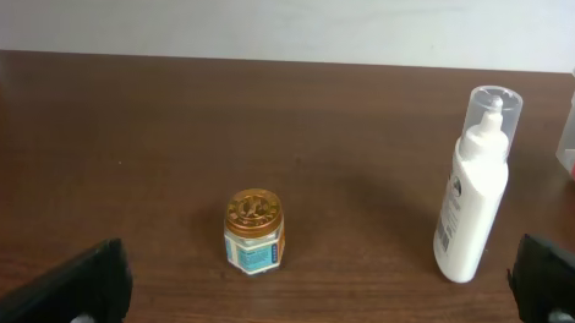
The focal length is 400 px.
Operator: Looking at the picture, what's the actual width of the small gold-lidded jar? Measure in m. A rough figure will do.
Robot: 0.04
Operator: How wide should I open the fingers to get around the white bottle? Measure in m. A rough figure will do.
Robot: 0.03
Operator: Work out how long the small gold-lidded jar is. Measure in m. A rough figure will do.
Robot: 0.06
